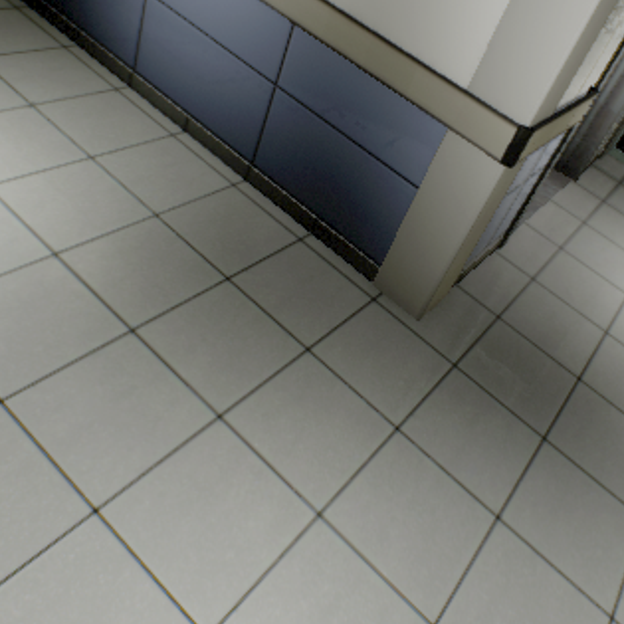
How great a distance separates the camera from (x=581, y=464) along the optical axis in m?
2.81

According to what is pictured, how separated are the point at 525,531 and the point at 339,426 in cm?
81

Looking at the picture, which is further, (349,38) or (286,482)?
(349,38)

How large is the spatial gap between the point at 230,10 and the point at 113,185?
3.40 feet

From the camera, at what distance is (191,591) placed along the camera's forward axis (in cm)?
211

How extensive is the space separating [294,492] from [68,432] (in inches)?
30.5

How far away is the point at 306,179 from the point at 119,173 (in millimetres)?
920

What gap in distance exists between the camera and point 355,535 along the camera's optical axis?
2340 millimetres

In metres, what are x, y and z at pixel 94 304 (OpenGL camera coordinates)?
(-0.84, 0.06, -2.69)

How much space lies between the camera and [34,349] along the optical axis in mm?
2487

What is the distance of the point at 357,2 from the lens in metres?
2.57

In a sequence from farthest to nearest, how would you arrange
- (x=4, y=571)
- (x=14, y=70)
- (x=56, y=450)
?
(x=14, y=70) → (x=56, y=450) → (x=4, y=571)

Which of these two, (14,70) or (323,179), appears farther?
(14,70)

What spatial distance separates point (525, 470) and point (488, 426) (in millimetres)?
228

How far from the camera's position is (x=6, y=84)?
347 centimetres

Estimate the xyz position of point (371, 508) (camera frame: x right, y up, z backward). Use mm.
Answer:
(232, -674, -2422)

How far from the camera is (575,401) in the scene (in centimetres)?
306

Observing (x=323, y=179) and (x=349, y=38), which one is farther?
(x=323, y=179)

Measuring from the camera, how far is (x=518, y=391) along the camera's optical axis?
300 cm

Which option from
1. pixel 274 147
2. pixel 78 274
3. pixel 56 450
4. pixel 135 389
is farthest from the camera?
pixel 274 147

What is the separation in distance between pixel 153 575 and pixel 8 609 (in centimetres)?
36

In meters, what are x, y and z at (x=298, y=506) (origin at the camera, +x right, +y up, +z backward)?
(-0.03, -0.64, -2.36)

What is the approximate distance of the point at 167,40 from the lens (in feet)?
11.3
